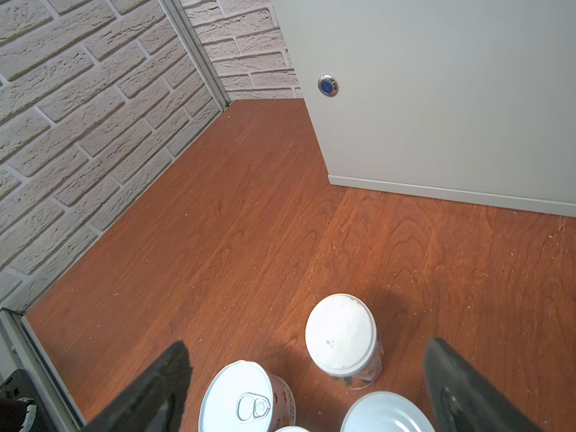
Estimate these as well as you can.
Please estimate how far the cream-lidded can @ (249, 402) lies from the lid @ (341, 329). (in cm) It comes to 10.5 cm.
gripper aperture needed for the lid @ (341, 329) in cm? It's about 6.5 cm across.
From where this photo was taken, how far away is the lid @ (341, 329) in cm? 24.3 cm.
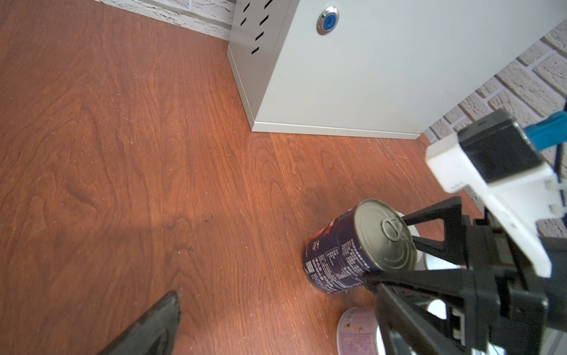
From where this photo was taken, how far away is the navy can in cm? 18.1 cm.
